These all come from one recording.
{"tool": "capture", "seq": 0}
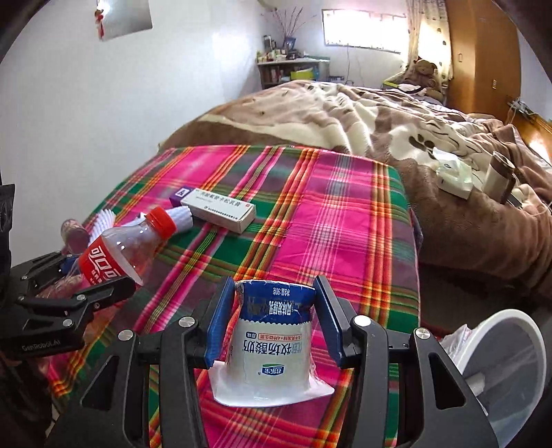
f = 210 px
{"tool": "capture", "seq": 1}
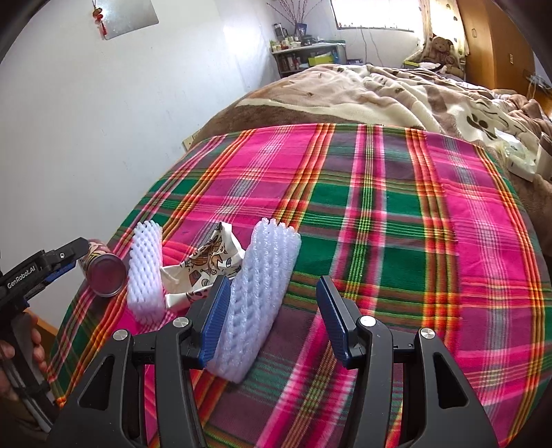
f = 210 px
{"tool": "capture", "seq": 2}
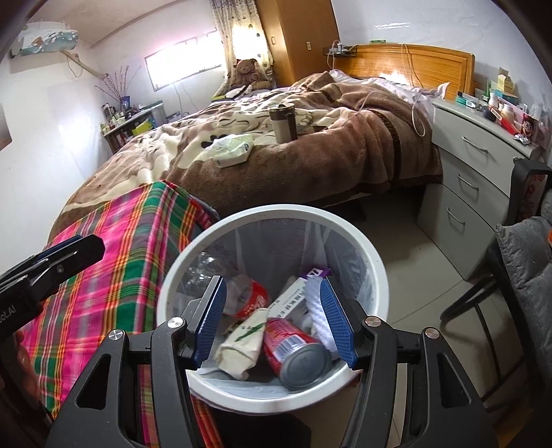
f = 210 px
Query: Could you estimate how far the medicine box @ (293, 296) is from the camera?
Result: About 26.6 cm
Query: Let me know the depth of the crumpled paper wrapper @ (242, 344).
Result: About 18.8 cm
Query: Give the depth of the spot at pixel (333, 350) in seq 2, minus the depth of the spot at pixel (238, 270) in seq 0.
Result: -5.6 cm
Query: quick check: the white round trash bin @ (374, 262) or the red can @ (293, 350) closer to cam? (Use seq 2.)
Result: The red can
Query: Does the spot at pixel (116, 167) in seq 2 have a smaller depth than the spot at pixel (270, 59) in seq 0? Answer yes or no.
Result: Yes
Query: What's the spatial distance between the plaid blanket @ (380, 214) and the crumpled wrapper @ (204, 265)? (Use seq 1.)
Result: About 15.8 cm
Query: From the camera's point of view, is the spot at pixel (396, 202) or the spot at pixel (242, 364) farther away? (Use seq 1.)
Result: The spot at pixel (396, 202)
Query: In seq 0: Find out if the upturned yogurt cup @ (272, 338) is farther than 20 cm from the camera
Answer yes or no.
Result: No
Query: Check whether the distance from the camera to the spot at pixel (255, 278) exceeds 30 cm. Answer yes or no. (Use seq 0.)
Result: No
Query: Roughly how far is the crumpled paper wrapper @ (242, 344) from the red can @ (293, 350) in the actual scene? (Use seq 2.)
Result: About 5.8 cm
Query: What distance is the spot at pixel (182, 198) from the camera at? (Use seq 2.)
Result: About 50.2 cm
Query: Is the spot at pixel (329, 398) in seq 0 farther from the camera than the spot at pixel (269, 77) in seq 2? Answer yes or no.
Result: No
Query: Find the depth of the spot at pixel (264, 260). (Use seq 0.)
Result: About 22.1 cm
